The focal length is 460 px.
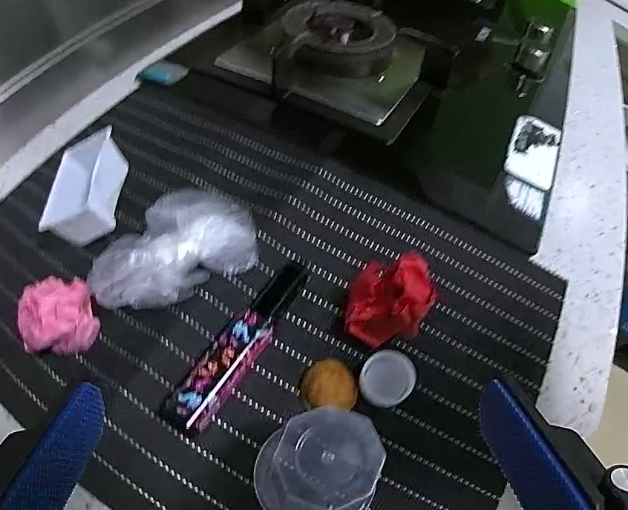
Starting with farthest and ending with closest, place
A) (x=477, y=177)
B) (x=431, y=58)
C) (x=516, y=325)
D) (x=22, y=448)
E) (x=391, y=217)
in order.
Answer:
(x=431, y=58) > (x=477, y=177) > (x=391, y=217) > (x=516, y=325) > (x=22, y=448)

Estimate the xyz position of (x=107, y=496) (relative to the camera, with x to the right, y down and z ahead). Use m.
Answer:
(-0.114, 0.135, 0.210)

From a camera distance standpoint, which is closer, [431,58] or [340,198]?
[340,198]

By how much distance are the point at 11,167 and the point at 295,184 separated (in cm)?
26.5

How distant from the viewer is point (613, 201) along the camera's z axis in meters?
0.388

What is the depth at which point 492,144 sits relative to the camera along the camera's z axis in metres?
0.399

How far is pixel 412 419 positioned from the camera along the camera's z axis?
255mm

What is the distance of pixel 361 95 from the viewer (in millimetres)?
413

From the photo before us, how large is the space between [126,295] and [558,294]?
30.6cm

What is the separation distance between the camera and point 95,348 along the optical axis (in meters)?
0.261

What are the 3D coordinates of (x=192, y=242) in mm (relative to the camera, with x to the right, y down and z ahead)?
(-75, -8, 276)

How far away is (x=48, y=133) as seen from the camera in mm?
376

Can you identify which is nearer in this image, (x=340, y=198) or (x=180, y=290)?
(x=180, y=290)

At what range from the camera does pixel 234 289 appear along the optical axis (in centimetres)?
29.2

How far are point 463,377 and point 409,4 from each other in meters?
0.536

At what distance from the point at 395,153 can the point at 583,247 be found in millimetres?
186

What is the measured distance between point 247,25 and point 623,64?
122.4 cm

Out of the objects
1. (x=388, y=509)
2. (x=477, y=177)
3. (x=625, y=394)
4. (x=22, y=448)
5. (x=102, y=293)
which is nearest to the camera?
(x=22, y=448)

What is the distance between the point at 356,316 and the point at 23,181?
30.5 centimetres

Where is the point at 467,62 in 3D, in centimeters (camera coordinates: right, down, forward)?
(18.4, -22.8, 48.8)

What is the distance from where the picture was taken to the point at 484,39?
0.534m

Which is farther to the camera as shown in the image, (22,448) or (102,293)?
(102,293)

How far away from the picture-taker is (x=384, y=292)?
0.875ft
